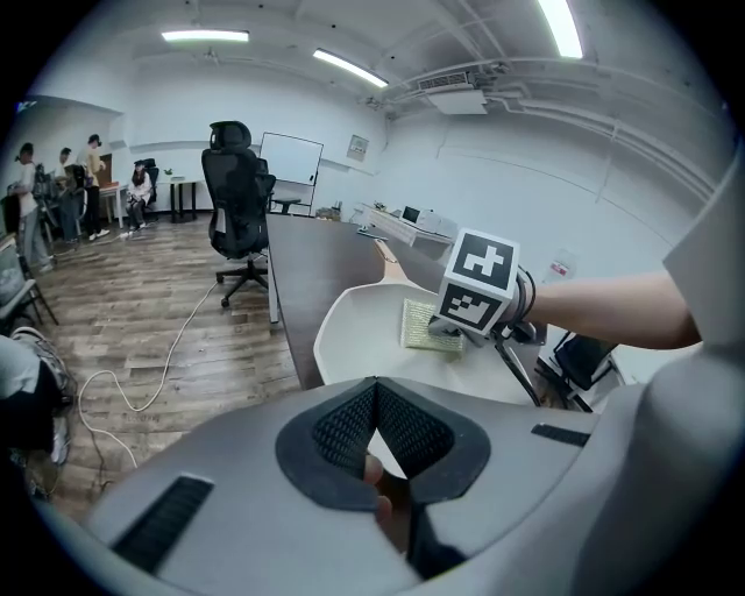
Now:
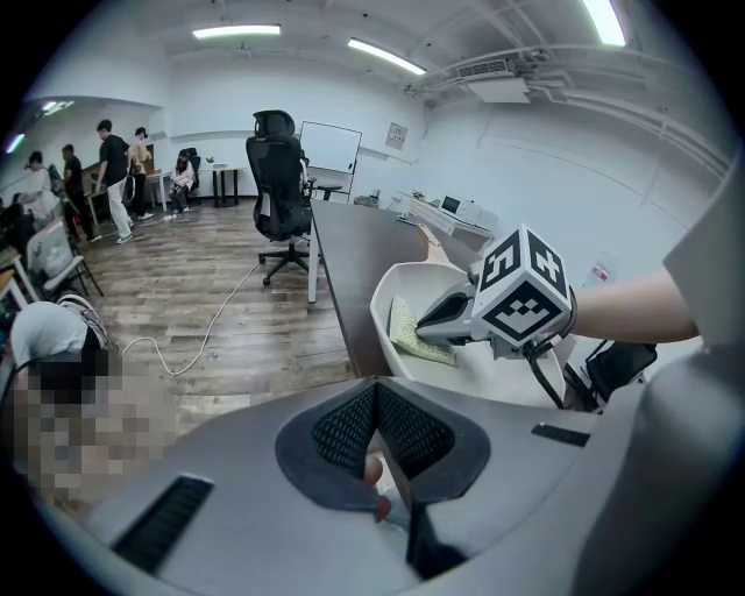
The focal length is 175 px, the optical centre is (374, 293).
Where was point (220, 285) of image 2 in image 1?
[177, 309]
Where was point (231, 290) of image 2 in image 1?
[188, 314]
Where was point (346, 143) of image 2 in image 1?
[307, 155]
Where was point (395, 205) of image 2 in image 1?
[357, 216]
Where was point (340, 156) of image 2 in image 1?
[301, 168]
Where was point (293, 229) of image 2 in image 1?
[251, 246]
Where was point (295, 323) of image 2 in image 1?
[257, 346]
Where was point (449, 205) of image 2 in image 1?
[410, 215]
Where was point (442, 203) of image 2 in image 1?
[403, 213]
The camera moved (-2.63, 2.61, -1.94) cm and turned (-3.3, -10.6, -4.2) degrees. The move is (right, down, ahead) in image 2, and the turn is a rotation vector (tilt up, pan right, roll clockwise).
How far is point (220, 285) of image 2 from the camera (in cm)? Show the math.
In image 1: (177, 309)
Lens distortion: too large to triangulate
Estimated depth ≈ 122.8 cm
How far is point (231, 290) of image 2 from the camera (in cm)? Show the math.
In image 1: (188, 314)
Lens distortion: too large to triangulate
Estimated depth ≈ 122.8 cm
